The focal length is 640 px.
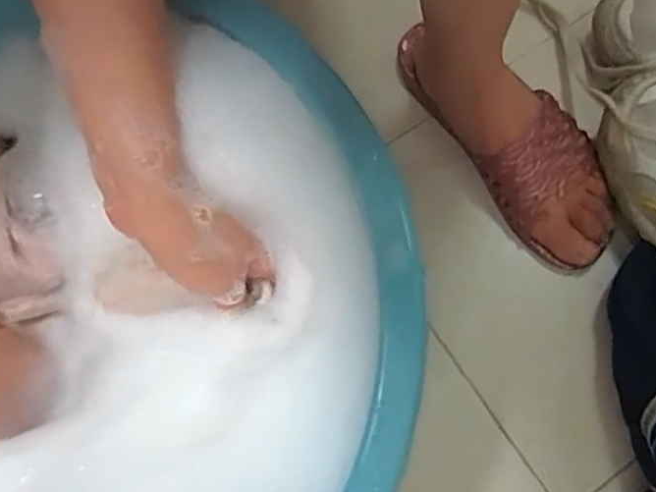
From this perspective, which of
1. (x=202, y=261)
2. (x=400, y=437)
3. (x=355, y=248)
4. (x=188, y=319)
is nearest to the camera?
(x=400, y=437)

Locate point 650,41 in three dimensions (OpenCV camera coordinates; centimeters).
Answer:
(23.6, -15.0, 43.6)

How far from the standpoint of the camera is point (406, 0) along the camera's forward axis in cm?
59.0

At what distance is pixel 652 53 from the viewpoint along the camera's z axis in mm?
433

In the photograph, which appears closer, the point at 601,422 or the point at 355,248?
the point at 355,248

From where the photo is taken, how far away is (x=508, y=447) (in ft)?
1.46

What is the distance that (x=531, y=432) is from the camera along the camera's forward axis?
445 mm

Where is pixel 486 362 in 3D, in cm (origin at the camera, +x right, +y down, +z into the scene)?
(11.9, 8.7, 46.8)

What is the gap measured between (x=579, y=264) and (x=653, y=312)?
0.215ft

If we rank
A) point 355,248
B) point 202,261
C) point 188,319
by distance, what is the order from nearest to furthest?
point 355,248 → point 202,261 → point 188,319

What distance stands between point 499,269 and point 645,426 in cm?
15.9

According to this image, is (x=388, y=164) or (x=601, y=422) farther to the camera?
(x=601, y=422)

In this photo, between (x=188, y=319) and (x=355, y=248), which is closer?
(x=355, y=248)

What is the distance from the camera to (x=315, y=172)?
0.32 metres

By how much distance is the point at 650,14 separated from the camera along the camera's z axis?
0.44 meters

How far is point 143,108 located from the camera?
318mm

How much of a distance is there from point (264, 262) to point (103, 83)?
4.81 inches

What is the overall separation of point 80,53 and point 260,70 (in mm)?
77

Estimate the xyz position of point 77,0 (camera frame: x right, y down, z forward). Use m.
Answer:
(-0.105, -0.106, 0.300)

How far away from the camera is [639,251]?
0.42m

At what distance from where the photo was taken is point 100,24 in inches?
11.95

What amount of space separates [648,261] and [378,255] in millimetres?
228

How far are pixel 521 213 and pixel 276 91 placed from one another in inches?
8.53
